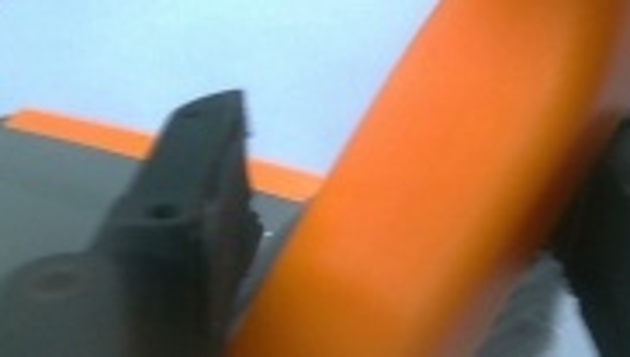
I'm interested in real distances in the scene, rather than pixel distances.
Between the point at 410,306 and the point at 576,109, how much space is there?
28 mm

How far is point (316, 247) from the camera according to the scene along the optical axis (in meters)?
0.087

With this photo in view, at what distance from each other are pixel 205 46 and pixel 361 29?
0.079 metres

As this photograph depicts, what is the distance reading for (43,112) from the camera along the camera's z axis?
362 millimetres

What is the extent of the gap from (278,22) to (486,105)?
28.7 centimetres

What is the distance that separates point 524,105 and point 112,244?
45mm

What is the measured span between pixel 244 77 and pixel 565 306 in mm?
176

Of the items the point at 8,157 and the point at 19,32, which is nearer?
the point at 8,157

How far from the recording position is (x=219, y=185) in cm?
8.1

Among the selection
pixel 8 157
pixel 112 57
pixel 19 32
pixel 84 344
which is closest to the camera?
pixel 84 344

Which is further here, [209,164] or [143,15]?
[143,15]

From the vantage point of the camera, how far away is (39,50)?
0.405 meters

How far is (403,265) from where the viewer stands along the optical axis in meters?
0.083

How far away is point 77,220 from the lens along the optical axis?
31.5 cm

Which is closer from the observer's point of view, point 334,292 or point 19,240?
point 334,292

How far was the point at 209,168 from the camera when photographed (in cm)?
8.2

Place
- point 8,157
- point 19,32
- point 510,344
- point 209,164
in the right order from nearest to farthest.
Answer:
point 209,164
point 510,344
point 8,157
point 19,32

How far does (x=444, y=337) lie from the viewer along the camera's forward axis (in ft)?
0.275

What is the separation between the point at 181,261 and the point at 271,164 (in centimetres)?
22.8

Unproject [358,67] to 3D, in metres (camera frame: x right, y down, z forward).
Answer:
(0.019, -0.048, 0.323)

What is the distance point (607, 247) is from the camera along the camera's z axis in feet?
0.274

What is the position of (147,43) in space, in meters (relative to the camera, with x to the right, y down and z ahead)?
(-0.085, -0.069, 0.380)

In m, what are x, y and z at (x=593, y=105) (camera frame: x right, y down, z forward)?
(0.030, -0.008, 0.081)
